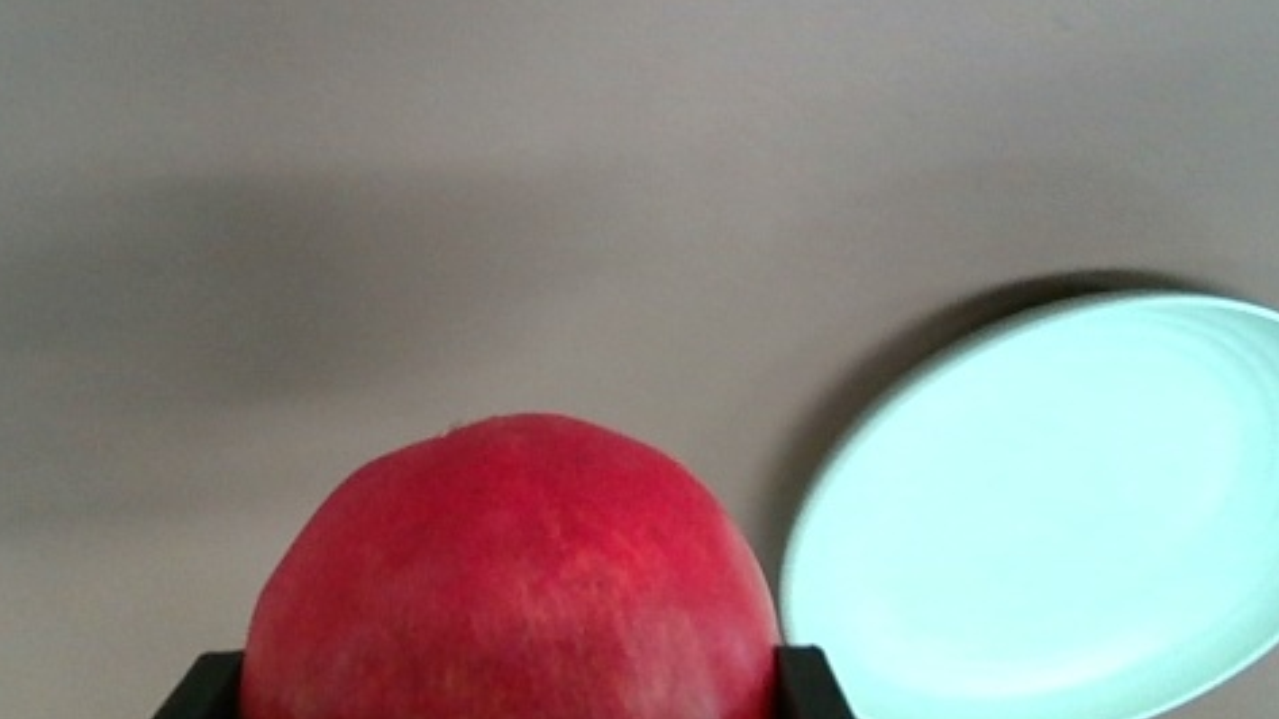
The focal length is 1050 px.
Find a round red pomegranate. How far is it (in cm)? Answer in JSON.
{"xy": [507, 690], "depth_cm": 12.1}
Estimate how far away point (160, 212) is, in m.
0.318
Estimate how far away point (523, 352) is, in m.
0.354
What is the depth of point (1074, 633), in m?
0.438
